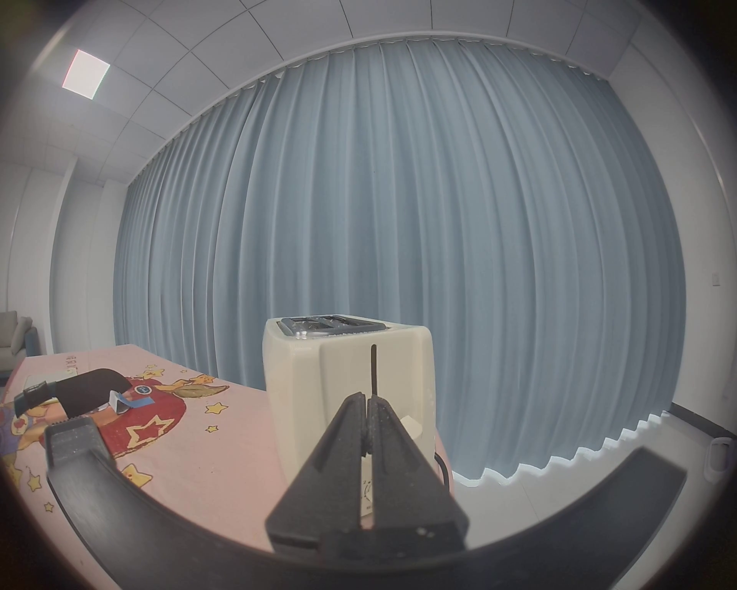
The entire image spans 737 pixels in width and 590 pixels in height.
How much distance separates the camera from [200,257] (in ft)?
3.36

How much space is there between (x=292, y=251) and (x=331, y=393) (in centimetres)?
89.7

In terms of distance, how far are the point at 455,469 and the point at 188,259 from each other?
81.11 inches

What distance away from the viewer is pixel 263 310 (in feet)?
3.18

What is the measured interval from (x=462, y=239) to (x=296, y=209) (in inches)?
30.68

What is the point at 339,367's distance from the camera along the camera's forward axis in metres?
0.11

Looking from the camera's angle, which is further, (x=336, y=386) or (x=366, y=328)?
(x=366, y=328)

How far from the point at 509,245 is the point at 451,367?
0.57 meters

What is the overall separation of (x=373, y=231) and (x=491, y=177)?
596mm

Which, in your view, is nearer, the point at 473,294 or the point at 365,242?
the point at 473,294

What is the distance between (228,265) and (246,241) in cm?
18.4

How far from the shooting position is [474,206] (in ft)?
2.46

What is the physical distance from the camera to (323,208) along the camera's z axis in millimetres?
877

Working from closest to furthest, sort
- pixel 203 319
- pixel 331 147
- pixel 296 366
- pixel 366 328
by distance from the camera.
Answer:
pixel 296 366
pixel 366 328
pixel 331 147
pixel 203 319

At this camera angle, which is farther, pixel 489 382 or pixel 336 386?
pixel 489 382

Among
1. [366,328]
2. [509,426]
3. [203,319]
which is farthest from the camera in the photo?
[203,319]

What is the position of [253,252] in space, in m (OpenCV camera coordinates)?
(-0.613, -0.229, 0.961)

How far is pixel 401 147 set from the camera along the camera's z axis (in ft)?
2.62

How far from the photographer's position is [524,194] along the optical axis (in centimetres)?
68.2

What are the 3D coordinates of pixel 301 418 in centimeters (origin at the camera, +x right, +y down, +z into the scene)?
(-3.8, 7.0, 10.0)

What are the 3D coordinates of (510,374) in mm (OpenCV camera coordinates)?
(608, 340, 708)

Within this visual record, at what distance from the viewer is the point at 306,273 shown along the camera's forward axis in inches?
33.84

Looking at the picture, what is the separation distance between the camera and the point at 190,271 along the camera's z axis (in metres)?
1.07
